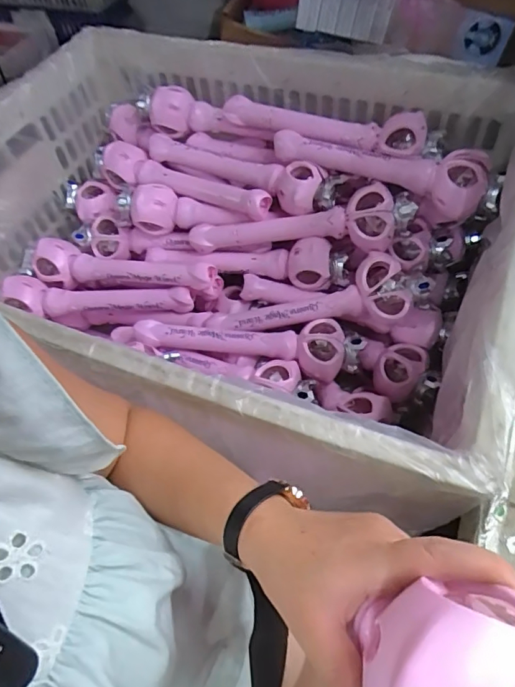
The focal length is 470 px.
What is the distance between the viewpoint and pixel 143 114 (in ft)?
2.756

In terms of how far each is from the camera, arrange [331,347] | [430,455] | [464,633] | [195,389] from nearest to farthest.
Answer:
[464,633] < [430,455] < [195,389] < [331,347]

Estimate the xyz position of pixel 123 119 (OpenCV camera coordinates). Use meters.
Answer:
(-0.251, -0.419, 0.885)

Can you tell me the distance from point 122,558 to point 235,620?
0.163 meters

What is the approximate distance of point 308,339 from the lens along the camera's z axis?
0.724 metres

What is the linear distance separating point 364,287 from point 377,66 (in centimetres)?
33.9

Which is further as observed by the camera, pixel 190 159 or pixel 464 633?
pixel 190 159

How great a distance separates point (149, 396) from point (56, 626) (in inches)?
10.03

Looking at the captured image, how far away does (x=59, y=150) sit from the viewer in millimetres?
851

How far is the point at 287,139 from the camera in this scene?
767 millimetres

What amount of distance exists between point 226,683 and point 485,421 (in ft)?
0.922

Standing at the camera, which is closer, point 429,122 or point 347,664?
point 347,664

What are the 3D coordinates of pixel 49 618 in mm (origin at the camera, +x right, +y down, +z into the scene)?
(-98, 130, 224)

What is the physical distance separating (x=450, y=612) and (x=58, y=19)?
187.8 cm

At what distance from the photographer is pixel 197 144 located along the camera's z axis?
2.722 feet

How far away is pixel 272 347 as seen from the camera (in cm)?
75.2

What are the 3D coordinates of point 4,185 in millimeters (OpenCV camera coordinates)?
(-406, -253, 759)

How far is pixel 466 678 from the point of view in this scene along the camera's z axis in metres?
0.165

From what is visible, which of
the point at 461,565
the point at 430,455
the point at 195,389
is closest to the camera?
the point at 461,565

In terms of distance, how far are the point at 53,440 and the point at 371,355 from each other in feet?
2.114

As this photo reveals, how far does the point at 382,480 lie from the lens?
0.391 meters

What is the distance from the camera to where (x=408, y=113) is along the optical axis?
72.7 cm

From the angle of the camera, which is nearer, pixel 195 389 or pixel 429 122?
pixel 195 389
